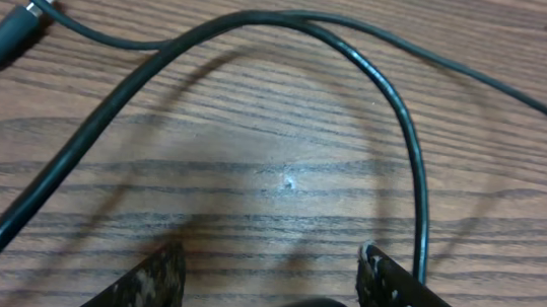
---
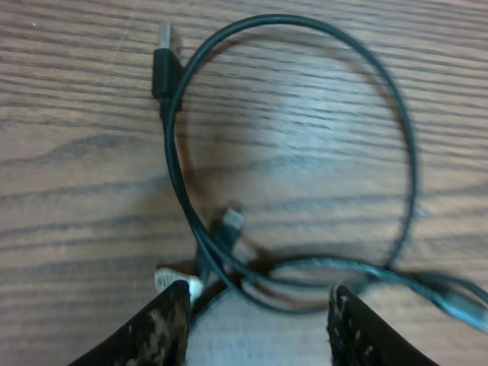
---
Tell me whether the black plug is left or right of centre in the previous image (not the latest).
left

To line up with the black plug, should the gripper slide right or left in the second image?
left

